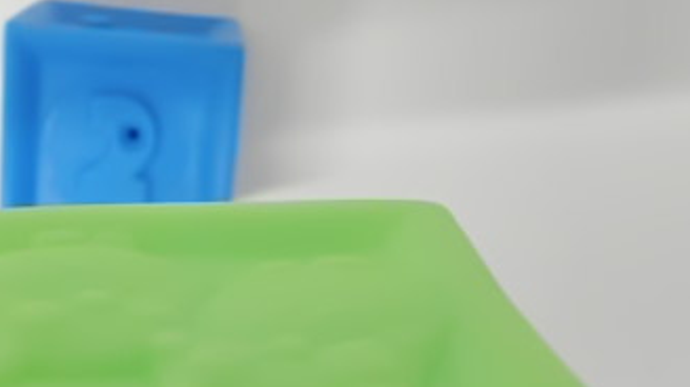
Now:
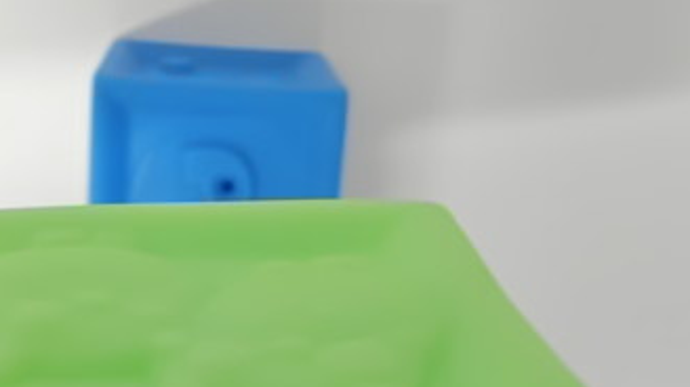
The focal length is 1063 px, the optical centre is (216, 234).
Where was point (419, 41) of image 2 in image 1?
[330, 10]
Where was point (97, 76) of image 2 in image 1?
[12, 26]
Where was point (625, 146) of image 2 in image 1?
[522, 116]
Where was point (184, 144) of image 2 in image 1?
[93, 94]
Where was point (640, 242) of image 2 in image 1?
[536, 209]
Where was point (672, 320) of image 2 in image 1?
[565, 284]
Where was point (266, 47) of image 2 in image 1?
[185, 12]
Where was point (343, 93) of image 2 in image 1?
[243, 50]
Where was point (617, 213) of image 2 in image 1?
[514, 180]
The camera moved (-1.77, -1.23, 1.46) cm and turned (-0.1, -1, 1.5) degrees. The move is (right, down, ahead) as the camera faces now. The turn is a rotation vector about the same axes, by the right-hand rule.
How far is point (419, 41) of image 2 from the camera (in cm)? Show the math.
Same point in image 1: (330, 10)
Lens distortion: small
With the camera's turn undone = (330, 10) rotated by (0.1, 1, -1.5) degrees = (343, 4)
Shift in x = 343 - 419 = -76 px
Pixels from centre = 343 - 216 = 127 px
Depth = (focal length * move right - pixels from centre * move ahead) / shift = (1063 * (-1.77) - 127 * 1.46) / (-76) = (-1881.51 - 185.42) / (-76) = -2066.93 / (-76) = 27.2 cm
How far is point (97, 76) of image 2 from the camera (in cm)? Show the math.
Same point in image 1: (12, 26)
Lens distortion: small
With the camera's turn undone = (12, 26) rotated by (0.1, 1, -1.5) degrees = (26, 30)
Shift in x = 26 - 97 = -71 px
Pixels from centre = 26 - 216 = -190 px
Depth = (focal length * move right - pixels from centre * move ahead) / shift = (1063 * (-1.77) - (-190) * 1.46) / (-71) = (-1881.51 - (-277.4)) / (-71) = -1604.11 / (-71) = 22.6 cm
